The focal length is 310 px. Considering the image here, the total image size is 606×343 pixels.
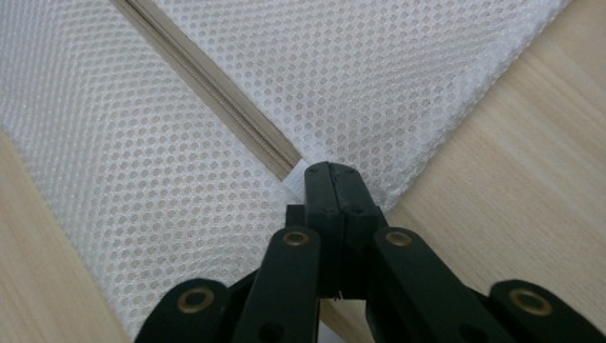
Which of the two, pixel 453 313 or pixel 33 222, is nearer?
pixel 453 313

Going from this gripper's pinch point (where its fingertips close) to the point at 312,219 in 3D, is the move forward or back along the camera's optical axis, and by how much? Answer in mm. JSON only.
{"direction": "back", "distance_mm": 38}

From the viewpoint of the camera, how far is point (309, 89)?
124mm

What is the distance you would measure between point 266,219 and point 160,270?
0.039m

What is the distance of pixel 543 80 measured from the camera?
11.4 cm

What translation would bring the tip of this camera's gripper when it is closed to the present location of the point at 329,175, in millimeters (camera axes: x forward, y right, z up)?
(-21, -1, 5)

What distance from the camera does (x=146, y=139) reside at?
0.126m

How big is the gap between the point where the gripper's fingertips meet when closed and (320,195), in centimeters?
3.1

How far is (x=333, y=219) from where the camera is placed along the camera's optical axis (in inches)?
2.92

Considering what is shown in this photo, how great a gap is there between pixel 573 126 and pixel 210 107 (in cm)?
13.5

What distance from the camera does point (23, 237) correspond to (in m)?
0.128

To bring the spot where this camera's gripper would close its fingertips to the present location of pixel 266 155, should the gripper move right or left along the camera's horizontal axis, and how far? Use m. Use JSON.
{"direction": "left", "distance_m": 0.023}

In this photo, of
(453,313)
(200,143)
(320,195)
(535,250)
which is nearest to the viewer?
(453,313)

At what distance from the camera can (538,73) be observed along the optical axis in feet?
0.376

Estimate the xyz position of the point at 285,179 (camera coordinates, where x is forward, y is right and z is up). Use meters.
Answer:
(0.101, -0.006, -0.003)

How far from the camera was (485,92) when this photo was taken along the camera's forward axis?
0.374 feet

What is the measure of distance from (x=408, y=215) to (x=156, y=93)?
0.370ft

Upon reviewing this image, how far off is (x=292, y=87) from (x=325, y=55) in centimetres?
1.9

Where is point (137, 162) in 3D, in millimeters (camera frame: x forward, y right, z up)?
(124, -66, 4)

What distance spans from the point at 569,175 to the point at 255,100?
116mm

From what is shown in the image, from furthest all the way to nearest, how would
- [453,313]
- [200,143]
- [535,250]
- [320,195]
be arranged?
[200,143] > [535,250] > [320,195] > [453,313]

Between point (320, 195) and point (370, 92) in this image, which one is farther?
point (370, 92)

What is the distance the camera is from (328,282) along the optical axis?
76 mm

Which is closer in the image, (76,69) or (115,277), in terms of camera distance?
(115,277)

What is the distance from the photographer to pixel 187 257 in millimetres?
97

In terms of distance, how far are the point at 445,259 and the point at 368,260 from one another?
4.7 centimetres

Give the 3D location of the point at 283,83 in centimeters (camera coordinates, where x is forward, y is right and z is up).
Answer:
(12.6, -0.8, 3.5)
